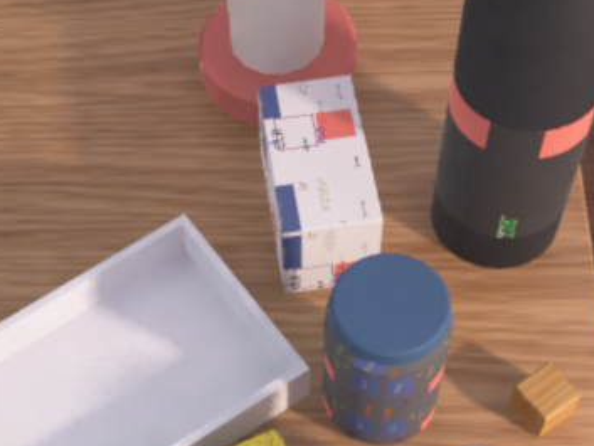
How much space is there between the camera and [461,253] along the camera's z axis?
0.854 meters

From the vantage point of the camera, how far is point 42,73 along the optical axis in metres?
0.958

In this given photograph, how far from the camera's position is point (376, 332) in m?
0.685

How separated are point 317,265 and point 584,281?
0.184 metres

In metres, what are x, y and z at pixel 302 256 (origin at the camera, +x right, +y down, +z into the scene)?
(0.003, 0.022, 0.808)

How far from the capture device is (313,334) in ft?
2.718

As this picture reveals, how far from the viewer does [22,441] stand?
78.1 cm

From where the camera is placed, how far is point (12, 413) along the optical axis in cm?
79.2

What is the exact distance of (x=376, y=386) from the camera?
70.6 cm

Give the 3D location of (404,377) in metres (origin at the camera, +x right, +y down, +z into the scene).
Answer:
(0.061, 0.088, 0.697)

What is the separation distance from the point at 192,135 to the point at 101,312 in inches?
6.53

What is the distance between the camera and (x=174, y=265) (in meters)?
0.855

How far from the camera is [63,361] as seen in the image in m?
0.814

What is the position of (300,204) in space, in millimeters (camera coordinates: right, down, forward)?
(2, -12, 792)
